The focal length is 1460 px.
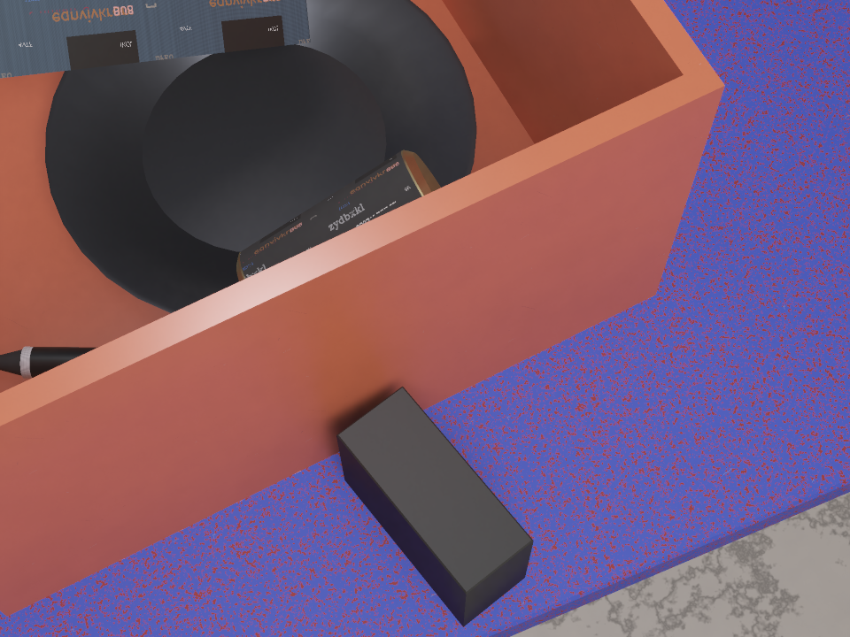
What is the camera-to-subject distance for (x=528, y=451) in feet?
2.639

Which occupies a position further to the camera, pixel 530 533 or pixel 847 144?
pixel 847 144

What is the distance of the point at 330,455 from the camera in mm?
803

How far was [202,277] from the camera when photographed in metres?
0.832

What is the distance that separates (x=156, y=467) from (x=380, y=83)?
308mm

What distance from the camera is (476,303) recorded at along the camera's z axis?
28.22 inches

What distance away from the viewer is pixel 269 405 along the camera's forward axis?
2.292 feet

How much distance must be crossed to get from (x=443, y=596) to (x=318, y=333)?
0.182m

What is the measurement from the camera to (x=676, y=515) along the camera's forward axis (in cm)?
78.9

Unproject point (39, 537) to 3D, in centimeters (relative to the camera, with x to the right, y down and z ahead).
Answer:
(-18.5, 10.5, 69.8)

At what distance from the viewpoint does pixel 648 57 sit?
67.0 cm

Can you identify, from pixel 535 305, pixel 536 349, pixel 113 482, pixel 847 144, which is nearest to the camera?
pixel 113 482

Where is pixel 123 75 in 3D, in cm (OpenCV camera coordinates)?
(-18.4, -14.8, 88.8)

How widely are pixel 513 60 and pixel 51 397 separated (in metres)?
0.379

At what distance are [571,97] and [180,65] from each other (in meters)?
0.259

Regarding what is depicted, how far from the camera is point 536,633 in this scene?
1.562 metres

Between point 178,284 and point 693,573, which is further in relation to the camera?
point 693,573
